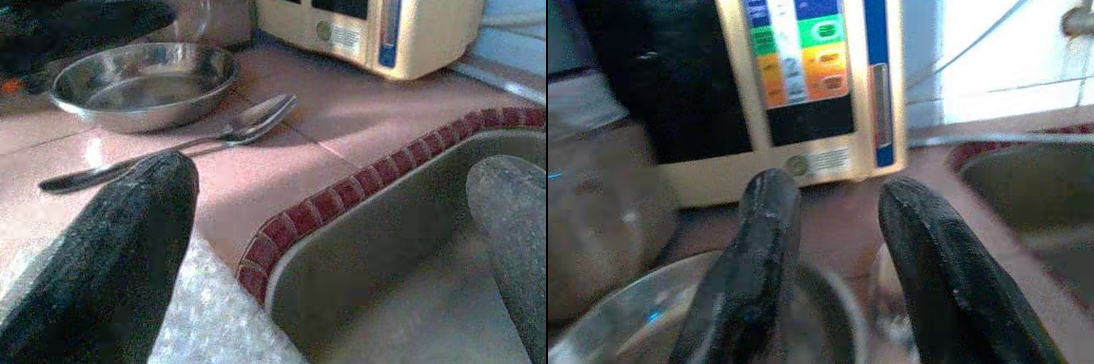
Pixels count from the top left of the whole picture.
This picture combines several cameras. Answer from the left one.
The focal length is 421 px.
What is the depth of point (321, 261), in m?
0.275
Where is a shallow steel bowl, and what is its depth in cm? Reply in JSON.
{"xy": [141, 86], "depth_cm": 41.3}
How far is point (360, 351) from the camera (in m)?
0.340
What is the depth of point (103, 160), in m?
0.310
